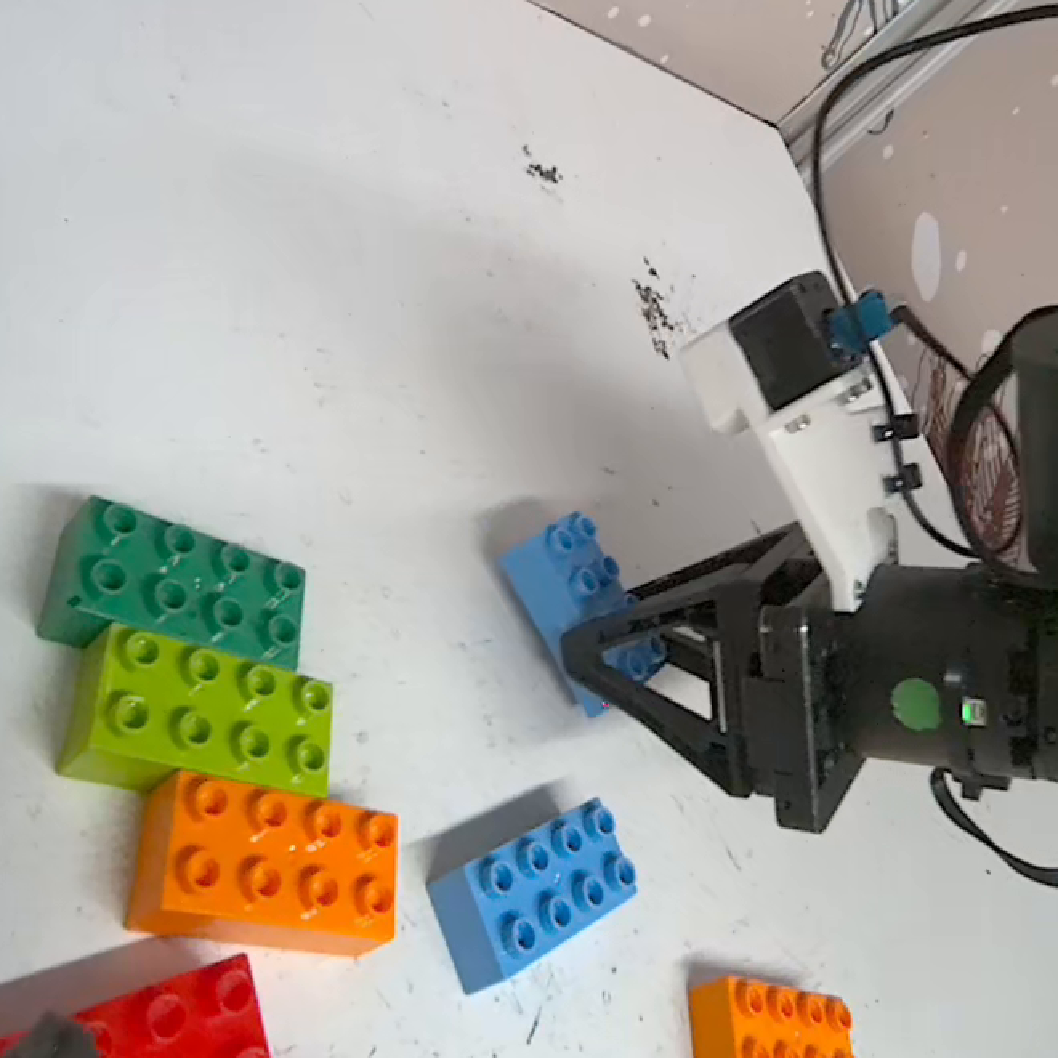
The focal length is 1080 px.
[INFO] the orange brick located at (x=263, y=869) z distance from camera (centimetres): 26.6
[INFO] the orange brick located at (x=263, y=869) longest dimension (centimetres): 6.4
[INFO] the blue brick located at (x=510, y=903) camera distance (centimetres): 32.0
